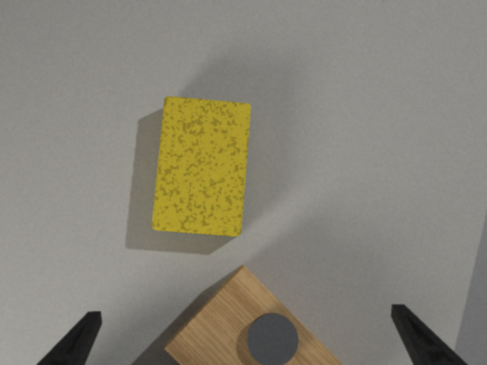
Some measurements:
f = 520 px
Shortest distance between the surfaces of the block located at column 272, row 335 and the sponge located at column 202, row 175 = 2.4 cm
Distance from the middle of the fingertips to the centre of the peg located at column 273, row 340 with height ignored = 5.9 cm
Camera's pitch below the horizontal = 82°
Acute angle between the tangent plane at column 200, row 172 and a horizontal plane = 0°
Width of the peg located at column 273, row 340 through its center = 3.8 cm
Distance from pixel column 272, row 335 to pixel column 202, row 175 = 13.5 cm
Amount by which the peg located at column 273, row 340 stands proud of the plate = 0.8 cm
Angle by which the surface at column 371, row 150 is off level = 0°
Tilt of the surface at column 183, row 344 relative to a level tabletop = 0°
